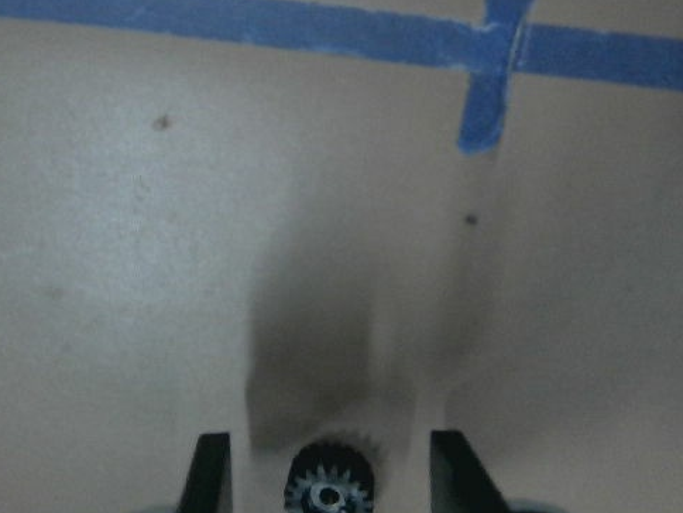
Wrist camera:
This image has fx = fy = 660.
The gear lies roughly 8 mm from the fingertips.
